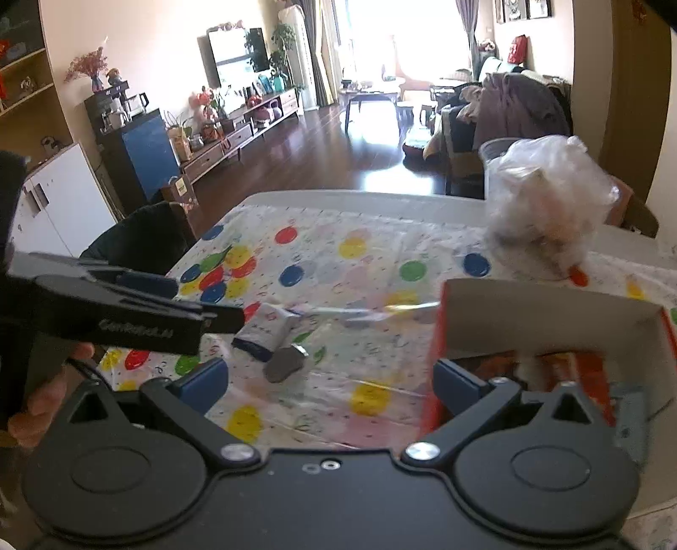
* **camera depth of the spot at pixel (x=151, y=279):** 0.2 m
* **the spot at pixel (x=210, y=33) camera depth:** 2.3 m
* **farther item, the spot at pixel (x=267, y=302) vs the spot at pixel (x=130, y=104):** the spot at pixel (x=130, y=104)
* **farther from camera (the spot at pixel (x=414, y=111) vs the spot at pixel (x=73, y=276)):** the spot at pixel (x=414, y=111)
